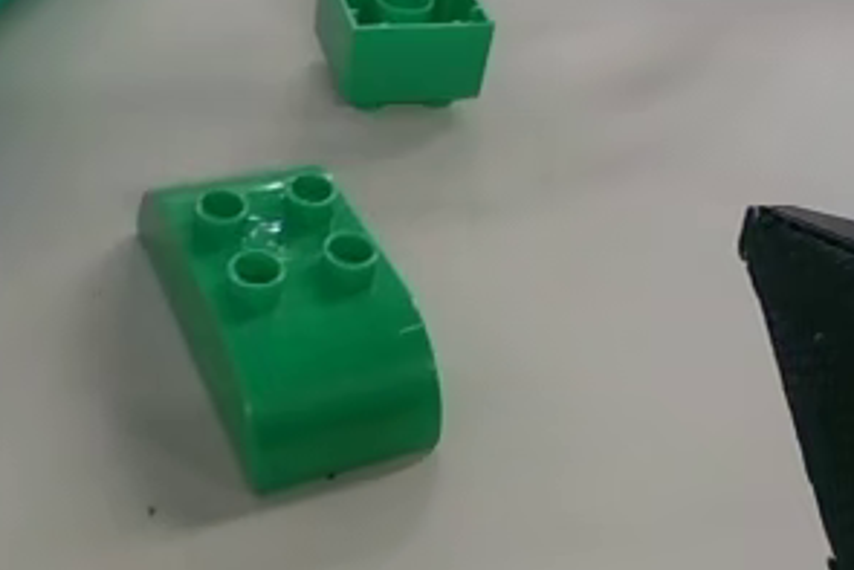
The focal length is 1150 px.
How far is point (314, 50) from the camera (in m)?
0.250
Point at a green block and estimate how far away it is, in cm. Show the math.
Position in the image: (296, 316)
Opposite edges: (195, 362), (396, 274)
Size in pixels = sqrt((396 - 195)**2 + (362 - 274)**2) = 219 px
Physical size ~ 3.2 cm
Depth = focal length * physical size / size in pixels = 1150 * 3.2 / 219 = 16.8 cm
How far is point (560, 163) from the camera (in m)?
0.225
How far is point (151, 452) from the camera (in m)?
0.163
